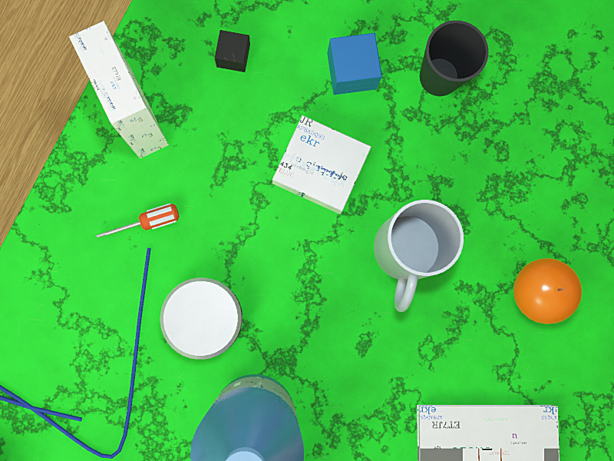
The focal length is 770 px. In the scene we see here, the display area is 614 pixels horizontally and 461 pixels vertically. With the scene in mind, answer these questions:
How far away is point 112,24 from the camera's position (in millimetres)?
1502

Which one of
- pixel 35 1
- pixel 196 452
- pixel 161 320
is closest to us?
pixel 196 452

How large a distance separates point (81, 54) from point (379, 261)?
14.54 inches

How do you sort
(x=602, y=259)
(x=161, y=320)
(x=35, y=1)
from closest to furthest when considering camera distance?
(x=161, y=320)
(x=602, y=259)
(x=35, y=1)

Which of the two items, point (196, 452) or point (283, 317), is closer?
point (196, 452)

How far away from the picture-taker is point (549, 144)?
0.876m

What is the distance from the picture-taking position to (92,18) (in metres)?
1.501

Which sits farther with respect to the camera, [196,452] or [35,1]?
[35,1]

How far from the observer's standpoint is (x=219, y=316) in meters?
0.803

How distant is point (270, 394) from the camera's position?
0.649 metres

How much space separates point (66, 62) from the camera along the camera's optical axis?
4.886 feet

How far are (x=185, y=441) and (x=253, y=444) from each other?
11.75 inches

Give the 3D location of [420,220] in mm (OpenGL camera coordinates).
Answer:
(126, 11, -855)

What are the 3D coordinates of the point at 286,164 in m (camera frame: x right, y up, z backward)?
(-0.022, 0.071, -0.832)

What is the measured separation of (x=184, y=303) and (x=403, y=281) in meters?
0.232

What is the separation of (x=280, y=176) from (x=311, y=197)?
0.133ft

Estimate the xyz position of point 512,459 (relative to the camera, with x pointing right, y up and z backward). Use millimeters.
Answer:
(218, -244, -819)

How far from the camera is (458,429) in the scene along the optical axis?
820mm

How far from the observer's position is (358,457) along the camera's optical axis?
2.715ft

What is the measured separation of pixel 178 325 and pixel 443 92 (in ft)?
1.258

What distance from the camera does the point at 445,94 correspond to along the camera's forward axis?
87.0 cm

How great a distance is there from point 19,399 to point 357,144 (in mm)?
450
